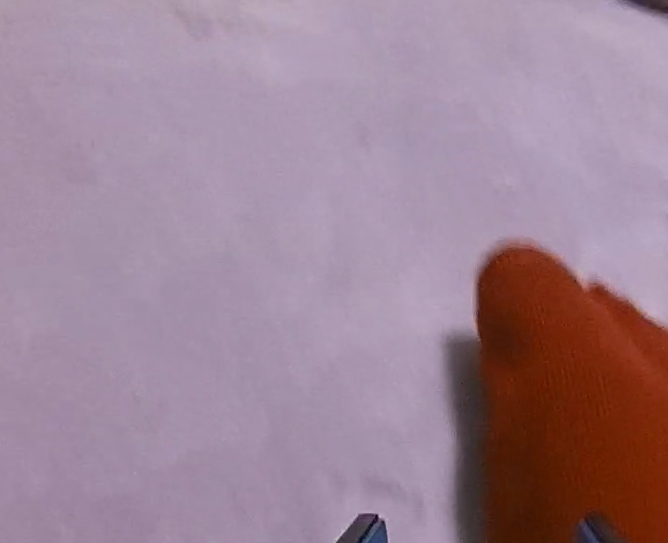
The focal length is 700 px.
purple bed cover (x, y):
(105, 212)
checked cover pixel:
no checked cover in view
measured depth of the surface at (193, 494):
9.3 in
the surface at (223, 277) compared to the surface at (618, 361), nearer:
the surface at (618, 361)
